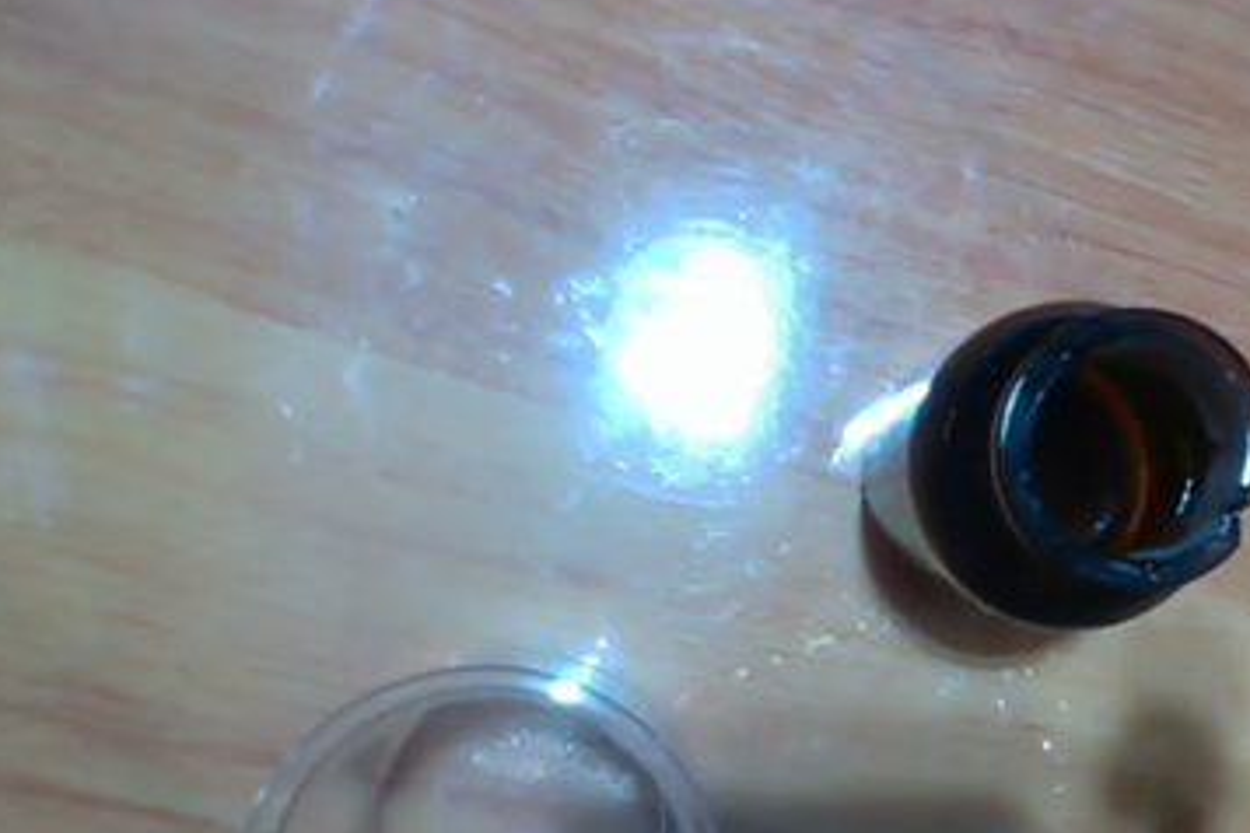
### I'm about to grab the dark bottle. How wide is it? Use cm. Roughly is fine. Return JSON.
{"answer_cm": 6}

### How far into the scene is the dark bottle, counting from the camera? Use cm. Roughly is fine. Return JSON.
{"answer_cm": 24}

